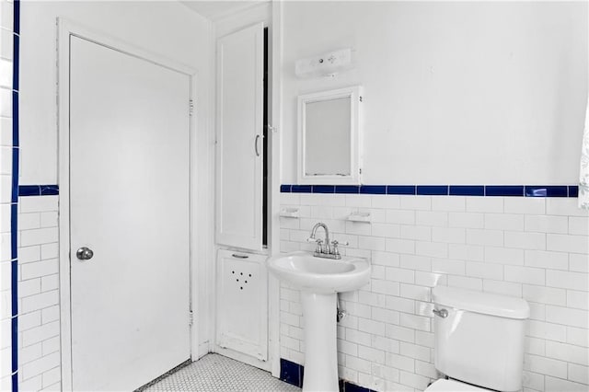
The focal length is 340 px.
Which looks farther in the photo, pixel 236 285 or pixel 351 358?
pixel 236 285

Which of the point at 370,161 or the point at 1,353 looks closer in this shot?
the point at 1,353

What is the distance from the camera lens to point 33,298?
64.8 inches

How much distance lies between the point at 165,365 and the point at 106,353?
49cm

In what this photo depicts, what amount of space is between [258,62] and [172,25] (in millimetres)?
649

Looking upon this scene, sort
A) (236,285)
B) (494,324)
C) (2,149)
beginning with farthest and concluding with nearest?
(236,285), (494,324), (2,149)

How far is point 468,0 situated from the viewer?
169cm

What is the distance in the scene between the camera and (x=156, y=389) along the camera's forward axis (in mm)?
2191

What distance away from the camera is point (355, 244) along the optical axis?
6.63 feet

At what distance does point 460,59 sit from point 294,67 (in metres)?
1.01

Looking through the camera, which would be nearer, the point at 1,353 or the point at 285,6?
the point at 1,353

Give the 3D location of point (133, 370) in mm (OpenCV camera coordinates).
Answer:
(-1015, 1102, 2148)

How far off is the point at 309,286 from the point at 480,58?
140 centimetres

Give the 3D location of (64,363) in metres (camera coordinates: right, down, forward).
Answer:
(-1.20, 0.88, 1.78)

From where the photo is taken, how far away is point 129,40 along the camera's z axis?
6.90 ft

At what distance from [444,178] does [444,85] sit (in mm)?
484

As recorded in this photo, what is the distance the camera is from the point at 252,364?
8.18ft

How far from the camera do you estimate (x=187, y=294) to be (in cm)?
251

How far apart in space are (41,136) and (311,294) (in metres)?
1.60

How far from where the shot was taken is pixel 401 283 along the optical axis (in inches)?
73.7

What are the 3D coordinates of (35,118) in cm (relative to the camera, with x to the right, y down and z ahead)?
(-126, -38, 165)

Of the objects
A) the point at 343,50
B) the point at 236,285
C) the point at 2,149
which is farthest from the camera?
the point at 236,285

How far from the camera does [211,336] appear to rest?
2682 mm
